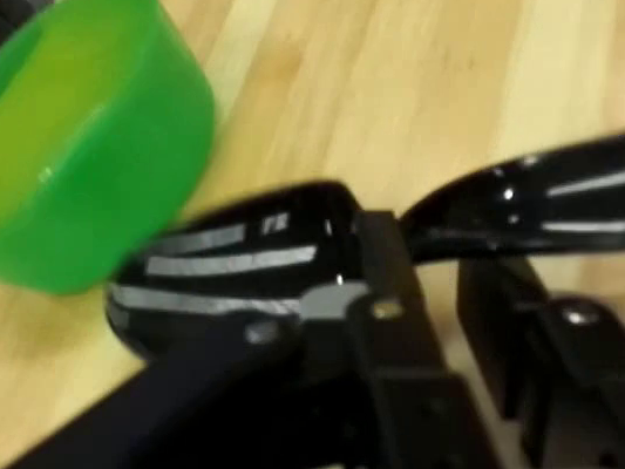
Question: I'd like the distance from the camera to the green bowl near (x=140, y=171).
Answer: 10.2 inches

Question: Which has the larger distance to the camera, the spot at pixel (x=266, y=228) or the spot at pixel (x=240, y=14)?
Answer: the spot at pixel (x=240, y=14)

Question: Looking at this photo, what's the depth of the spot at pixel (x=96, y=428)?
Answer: 3.9 inches

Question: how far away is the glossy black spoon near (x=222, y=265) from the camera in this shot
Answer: 7.2 inches

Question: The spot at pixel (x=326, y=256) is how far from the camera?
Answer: 6.7 inches

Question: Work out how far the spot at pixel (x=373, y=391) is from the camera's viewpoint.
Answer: 4.0 inches

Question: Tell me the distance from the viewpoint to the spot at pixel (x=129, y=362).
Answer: 10.0 inches

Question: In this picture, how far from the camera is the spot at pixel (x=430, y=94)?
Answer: 9.3 inches

